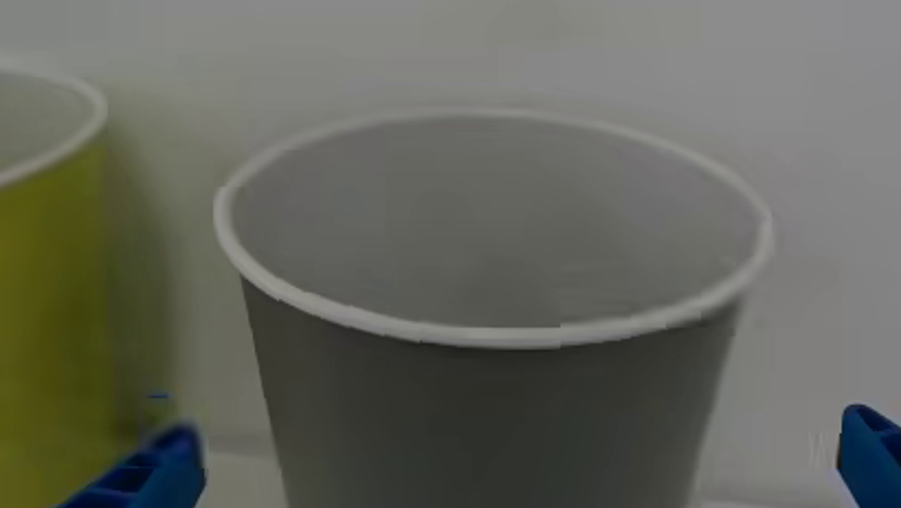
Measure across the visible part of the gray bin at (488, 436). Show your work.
Real size ≈ 17.3 cm
Endpoints: (258, 363), (687, 500)
Apparent size = √((687 − 258)² + (500 − 363)²) = 450 px
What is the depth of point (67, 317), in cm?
38.1
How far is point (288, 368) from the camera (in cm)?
27.8
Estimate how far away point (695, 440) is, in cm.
32.5
